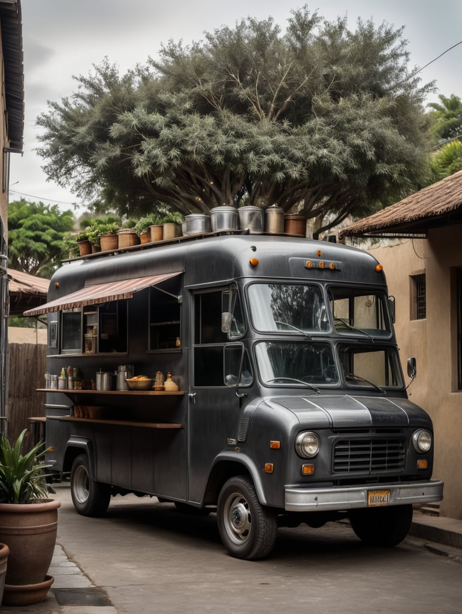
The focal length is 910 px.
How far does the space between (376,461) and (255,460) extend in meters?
1.19

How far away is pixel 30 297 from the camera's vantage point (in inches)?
739

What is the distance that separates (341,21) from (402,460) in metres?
21.3

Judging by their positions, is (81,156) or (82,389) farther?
(81,156)

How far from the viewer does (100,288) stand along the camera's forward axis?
11664mm

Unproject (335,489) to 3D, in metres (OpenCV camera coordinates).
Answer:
(0.96, 1.67, 8.31)

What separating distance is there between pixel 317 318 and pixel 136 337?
2.73 meters

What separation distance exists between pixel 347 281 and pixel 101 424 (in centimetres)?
403

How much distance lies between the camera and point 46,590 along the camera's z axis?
7012 millimetres

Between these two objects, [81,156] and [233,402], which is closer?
[233,402]

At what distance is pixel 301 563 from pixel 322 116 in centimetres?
1929

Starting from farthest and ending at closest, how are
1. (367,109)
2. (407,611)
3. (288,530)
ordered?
(367,109), (288,530), (407,611)

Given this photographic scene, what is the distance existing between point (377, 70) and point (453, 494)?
18.8m

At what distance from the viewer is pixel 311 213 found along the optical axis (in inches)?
1082

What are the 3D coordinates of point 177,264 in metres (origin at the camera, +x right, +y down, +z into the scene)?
(-0.62, -0.49, 10.47)

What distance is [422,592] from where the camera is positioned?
7.58 metres

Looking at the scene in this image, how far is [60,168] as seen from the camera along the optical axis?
2844cm

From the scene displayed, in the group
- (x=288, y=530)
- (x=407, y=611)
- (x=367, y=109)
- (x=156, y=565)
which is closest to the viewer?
(x=407, y=611)

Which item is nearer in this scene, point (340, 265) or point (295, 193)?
point (340, 265)

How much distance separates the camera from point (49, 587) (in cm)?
707

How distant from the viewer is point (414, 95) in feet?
91.9

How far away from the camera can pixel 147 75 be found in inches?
1097

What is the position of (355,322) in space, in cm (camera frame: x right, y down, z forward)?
(134, 17, 980)
